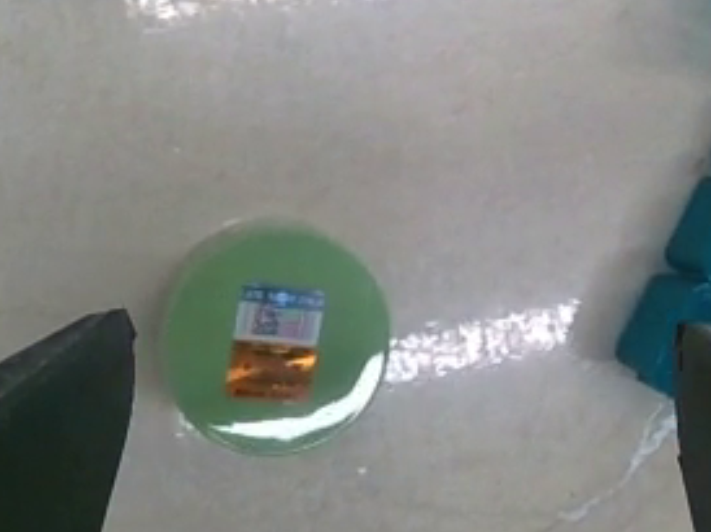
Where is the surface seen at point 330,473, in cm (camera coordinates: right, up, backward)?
(-0.5, -4.8, -24.5)

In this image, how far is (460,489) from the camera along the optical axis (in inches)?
10.00

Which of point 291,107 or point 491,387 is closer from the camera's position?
point 291,107

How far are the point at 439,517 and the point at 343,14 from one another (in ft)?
0.406

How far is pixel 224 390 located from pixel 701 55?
14.7cm

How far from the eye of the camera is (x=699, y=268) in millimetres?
242

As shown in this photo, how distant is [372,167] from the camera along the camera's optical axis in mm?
238

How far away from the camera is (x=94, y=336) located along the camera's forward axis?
13.6 cm

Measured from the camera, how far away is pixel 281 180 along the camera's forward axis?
0.233 m

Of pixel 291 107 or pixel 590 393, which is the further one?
pixel 590 393

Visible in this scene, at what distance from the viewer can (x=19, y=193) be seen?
0.722 ft

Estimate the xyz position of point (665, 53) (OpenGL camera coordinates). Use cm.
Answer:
(8.0, 5.5, -25.2)

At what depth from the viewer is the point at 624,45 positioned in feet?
0.817

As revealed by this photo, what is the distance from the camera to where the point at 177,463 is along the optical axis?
9.30 inches

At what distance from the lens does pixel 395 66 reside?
23.6 centimetres

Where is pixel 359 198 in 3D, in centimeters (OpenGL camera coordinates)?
(0.1, 1.6, -23.8)

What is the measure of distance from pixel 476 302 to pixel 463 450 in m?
0.037

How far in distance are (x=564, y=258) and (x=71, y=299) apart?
0.384ft

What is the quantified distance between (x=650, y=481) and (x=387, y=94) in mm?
124

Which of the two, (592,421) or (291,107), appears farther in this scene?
(592,421)

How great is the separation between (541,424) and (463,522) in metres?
0.031
